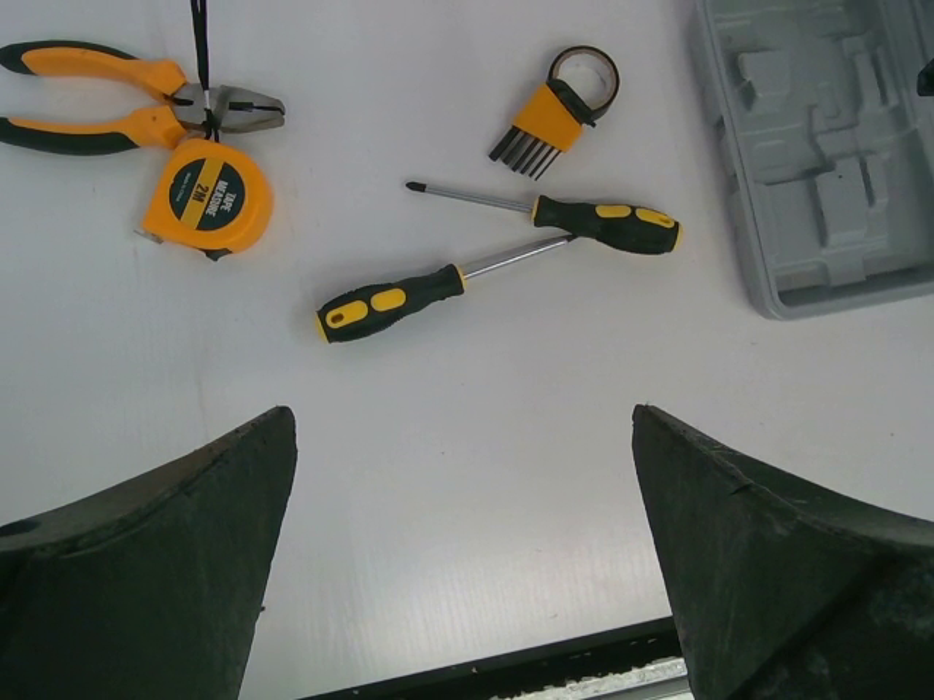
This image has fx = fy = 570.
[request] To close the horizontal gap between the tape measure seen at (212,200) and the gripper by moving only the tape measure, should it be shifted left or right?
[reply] Right.
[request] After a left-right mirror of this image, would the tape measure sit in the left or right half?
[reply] Right.
